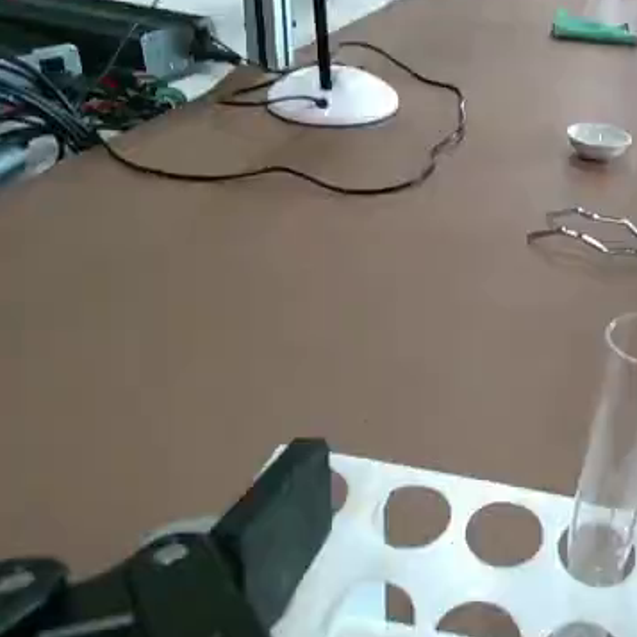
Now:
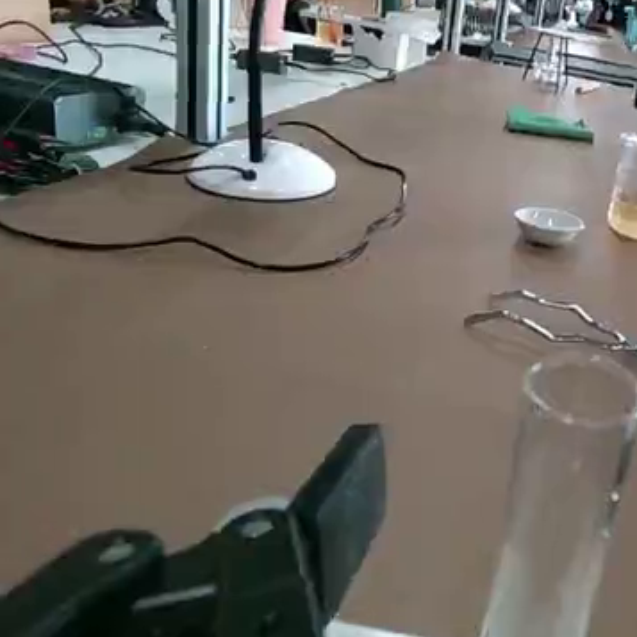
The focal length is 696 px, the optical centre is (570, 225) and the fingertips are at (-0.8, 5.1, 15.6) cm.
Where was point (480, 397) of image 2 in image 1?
[545, 306]
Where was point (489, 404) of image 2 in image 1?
[551, 314]
